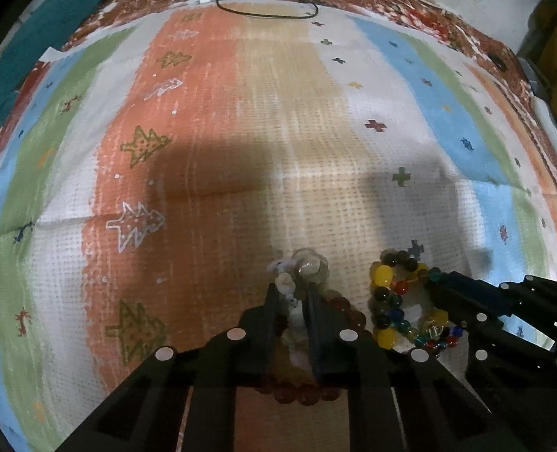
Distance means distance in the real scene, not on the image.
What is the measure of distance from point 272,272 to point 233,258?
0.024 metres

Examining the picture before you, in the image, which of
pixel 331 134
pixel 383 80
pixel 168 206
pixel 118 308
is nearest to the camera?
pixel 118 308

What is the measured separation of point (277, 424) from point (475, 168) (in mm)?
300

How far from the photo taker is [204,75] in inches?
7.34

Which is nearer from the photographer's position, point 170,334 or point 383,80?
point 170,334

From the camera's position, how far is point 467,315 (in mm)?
100

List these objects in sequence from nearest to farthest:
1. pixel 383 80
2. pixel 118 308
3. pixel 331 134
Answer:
pixel 118 308, pixel 331 134, pixel 383 80

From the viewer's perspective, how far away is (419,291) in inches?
5.48

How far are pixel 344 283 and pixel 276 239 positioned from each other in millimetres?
50

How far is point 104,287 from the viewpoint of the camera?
11.4 cm

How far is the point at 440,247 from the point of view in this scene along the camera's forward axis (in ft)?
0.492

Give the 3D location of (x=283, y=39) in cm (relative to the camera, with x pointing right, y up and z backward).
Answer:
(0.3, 23.6, -22.6)

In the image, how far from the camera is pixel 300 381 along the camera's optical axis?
0.112 m

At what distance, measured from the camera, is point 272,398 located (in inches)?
4.18

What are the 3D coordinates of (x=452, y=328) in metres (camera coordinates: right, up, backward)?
(0.130, -0.076, -0.126)

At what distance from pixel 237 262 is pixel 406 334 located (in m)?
0.121

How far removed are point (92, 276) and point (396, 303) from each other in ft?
0.655

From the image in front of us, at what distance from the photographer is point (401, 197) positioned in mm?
159

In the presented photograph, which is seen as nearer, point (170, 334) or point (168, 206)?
point (170, 334)

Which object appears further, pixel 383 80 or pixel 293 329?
pixel 383 80

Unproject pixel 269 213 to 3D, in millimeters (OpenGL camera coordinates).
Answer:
(-5, 8, -146)

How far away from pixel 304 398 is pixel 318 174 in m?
0.144

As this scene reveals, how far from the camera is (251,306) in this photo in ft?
0.414
